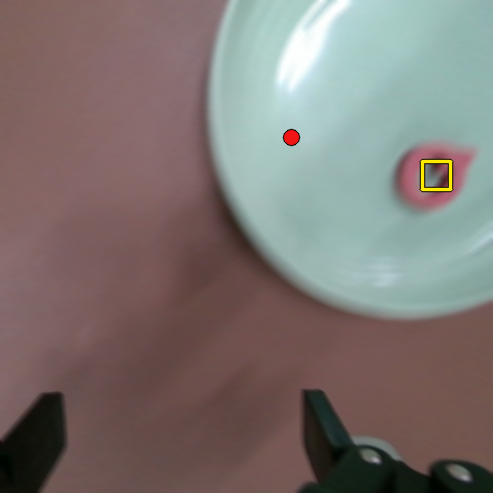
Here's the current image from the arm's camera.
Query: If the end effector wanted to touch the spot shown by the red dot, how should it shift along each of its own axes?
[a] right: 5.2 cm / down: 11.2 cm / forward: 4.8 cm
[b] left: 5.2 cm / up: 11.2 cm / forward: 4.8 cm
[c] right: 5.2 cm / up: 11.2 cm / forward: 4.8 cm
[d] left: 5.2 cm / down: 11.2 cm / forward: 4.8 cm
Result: c
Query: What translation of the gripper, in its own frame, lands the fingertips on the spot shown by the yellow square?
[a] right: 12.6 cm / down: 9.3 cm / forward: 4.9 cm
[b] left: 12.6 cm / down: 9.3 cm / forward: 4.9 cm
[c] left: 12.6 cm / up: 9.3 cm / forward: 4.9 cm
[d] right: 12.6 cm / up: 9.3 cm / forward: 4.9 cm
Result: d
